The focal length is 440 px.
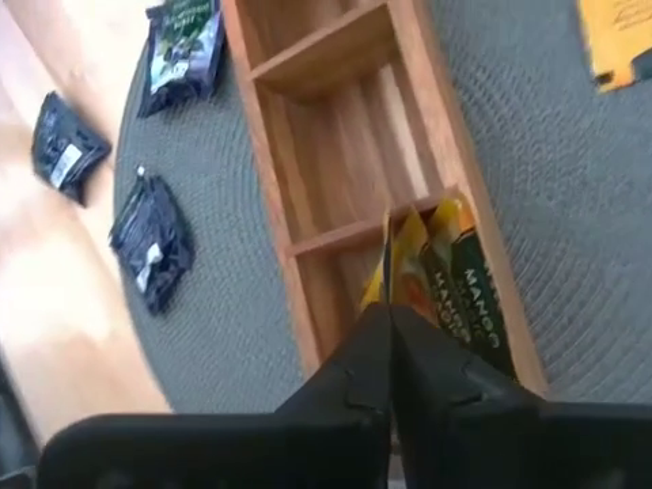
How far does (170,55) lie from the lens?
0.267 meters

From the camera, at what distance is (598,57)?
162 mm

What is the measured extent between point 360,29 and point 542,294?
0.125 m

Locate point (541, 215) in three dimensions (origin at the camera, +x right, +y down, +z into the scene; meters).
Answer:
(0.087, -0.012, 0.172)

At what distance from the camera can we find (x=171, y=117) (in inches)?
10.91

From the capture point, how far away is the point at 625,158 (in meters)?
0.159

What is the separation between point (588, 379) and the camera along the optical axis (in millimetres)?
161

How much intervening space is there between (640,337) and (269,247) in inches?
6.70

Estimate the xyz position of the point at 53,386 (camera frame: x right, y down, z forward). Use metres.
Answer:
(-0.201, 0.105, 0.332)

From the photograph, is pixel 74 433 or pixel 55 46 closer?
pixel 74 433

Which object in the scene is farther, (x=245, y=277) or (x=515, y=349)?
(x=245, y=277)

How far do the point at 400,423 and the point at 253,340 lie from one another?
16.4cm

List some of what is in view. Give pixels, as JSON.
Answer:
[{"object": "yellow tea sachet", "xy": [393, 251]}]

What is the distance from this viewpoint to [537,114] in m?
0.174

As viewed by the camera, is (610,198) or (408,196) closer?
(610,198)

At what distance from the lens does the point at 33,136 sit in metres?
0.338

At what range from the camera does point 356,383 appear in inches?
2.55

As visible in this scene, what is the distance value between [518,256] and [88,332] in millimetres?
285
